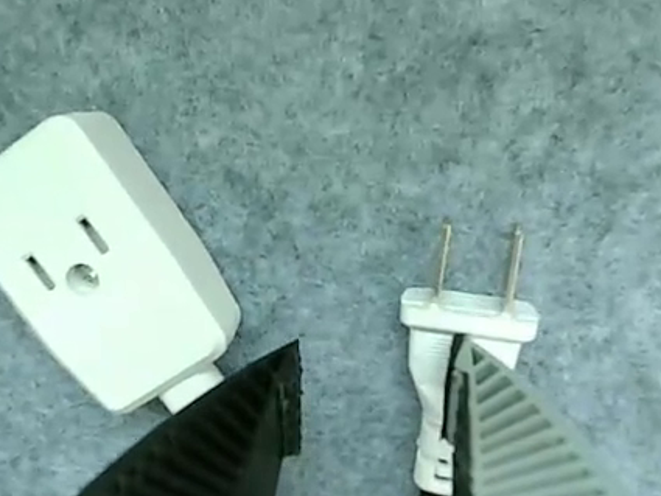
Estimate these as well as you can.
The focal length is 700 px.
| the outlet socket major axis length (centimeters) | 5 |
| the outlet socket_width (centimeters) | 3 |
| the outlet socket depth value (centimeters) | 12 |
